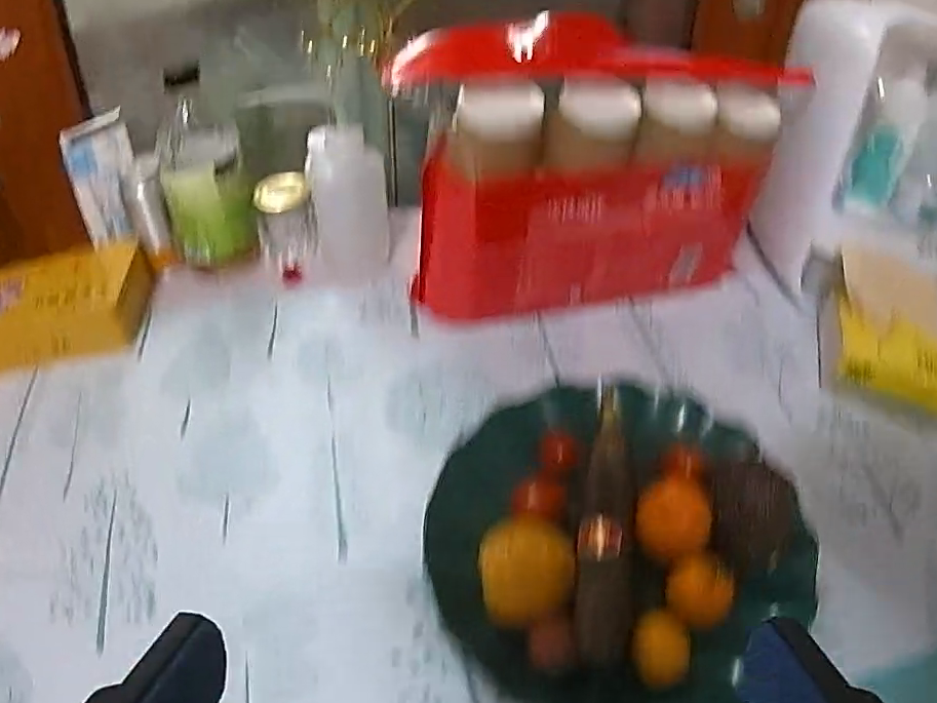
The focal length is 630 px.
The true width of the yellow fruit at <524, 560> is 0.050 metres.
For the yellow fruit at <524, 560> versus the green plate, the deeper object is the green plate.
